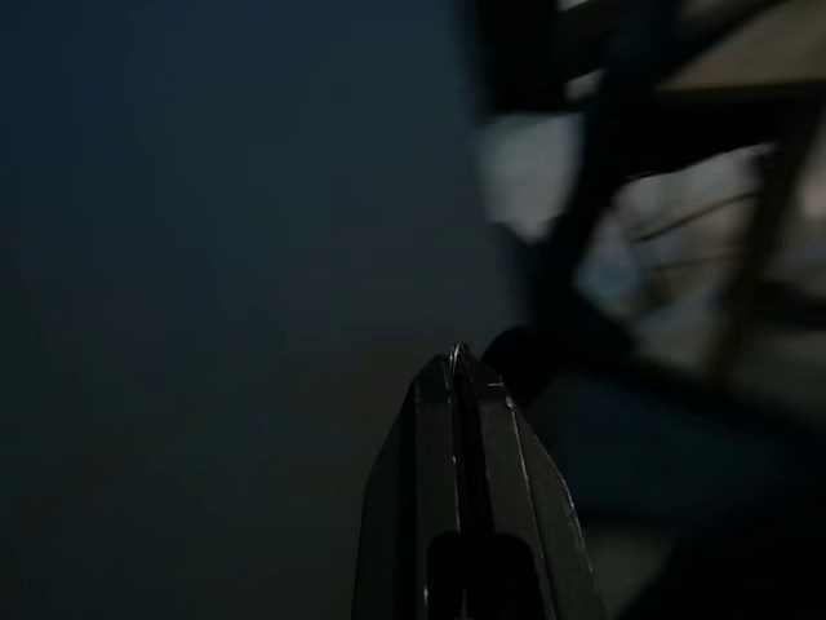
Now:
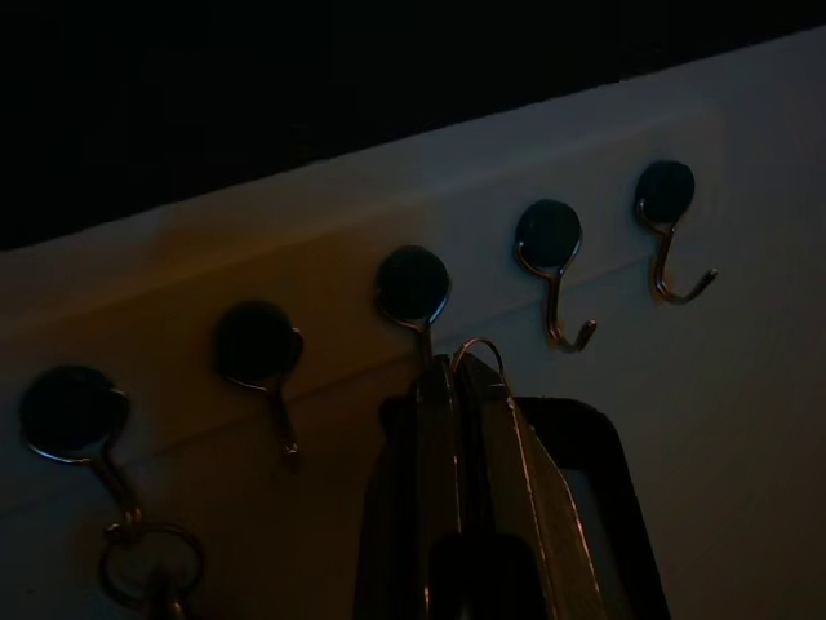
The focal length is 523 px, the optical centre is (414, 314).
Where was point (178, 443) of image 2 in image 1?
out of view
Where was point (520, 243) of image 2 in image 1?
out of view
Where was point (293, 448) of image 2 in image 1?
out of view
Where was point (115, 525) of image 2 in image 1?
out of view
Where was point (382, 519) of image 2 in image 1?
on the gripper
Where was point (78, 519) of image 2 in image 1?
out of view
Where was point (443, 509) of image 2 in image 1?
on the gripper
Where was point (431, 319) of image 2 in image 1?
out of view
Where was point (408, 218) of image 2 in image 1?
out of view
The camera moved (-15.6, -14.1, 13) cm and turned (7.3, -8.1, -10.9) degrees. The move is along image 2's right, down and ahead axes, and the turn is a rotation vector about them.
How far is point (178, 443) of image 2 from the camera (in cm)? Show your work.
Same point in image 1: out of view, so can't triangulate
Depth by eye ≈ 11.6 cm
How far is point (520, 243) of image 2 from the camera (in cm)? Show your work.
Same point in image 1: out of view, so can't triangulate
Depth by eye ≈ 14.2 cm
